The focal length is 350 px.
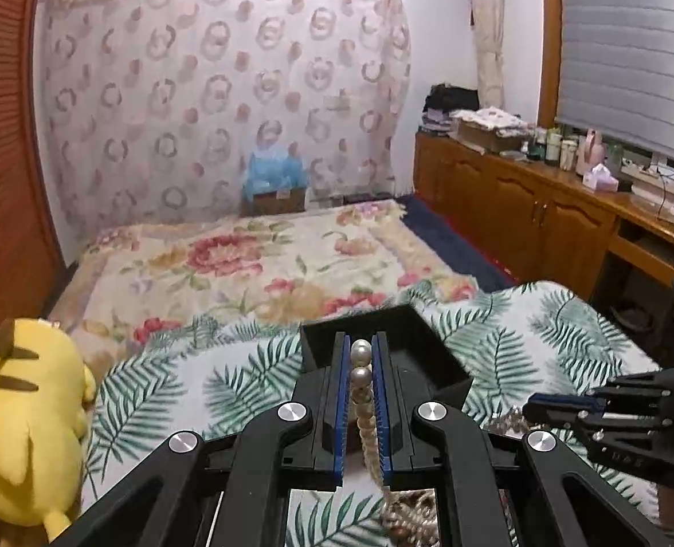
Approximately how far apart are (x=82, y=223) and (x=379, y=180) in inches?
77.34

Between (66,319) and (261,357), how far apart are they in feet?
2.43

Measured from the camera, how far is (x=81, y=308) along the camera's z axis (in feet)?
2.59

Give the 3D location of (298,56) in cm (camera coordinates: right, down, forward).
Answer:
(-24.3, -125.8, 177.8)

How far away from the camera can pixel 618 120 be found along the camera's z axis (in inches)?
48.94

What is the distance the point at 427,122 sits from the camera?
2.17 m

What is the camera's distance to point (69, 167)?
1.58 metres

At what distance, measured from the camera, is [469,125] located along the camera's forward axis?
1724 millimetres

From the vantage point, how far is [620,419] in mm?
155

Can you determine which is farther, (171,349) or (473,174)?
(473,174)

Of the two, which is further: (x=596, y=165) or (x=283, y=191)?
(x=283, y=191)

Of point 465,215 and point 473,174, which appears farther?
point 465,215

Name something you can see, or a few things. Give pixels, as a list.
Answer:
- yellow plush toy [18, 427]

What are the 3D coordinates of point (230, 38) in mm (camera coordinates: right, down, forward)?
(-624, -1300, 1596)

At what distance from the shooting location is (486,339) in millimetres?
410

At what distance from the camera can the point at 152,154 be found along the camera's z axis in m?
1.75

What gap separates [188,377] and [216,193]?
6.062ft

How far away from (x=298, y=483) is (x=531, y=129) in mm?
2062
